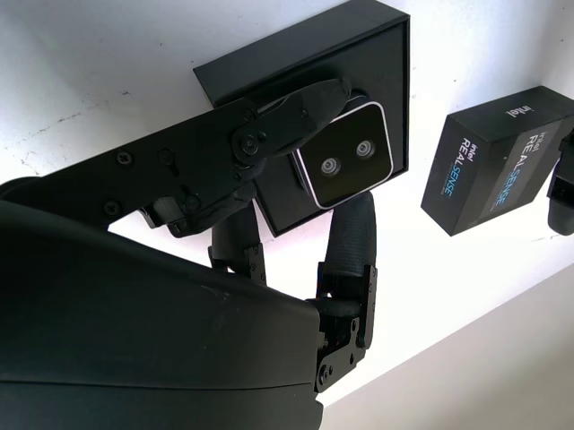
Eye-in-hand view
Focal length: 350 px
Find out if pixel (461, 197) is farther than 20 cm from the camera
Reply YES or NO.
YES.
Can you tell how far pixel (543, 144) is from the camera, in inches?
9.1
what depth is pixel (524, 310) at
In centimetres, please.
61.5
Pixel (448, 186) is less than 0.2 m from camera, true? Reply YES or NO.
NO.
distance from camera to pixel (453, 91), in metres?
0.222
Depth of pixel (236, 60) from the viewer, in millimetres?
150
